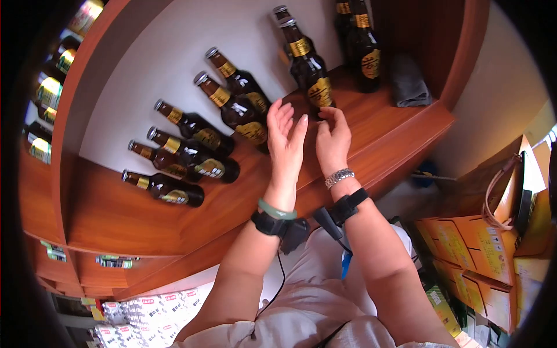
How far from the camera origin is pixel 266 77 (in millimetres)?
410

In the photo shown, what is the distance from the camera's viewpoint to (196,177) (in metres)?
0.529

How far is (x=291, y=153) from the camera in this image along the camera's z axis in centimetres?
28.7

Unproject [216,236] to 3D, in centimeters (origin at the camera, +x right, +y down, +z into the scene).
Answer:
(-20.9, 15.1, 45.3)

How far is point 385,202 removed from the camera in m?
1.029

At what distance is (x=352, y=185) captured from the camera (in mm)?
297

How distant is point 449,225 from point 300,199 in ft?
1.415

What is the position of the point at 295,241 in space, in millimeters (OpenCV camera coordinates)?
(7, 107, 311)

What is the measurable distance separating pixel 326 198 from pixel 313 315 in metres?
0.249

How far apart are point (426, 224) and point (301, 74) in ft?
2.166

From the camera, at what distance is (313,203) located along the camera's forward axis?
0.394m

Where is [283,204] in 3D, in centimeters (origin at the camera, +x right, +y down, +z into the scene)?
(-1.5, 3.8, 30.9)

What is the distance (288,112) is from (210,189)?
32.3 centimetres

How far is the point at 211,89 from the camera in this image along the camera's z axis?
0.243 metres

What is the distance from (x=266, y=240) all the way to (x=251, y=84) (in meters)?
0.325

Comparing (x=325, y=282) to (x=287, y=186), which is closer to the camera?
(x=287, y=186)

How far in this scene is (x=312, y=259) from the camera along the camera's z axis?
51.3cm

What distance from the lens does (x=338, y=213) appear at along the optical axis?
0.307 meters

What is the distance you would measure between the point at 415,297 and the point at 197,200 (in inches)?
22.10
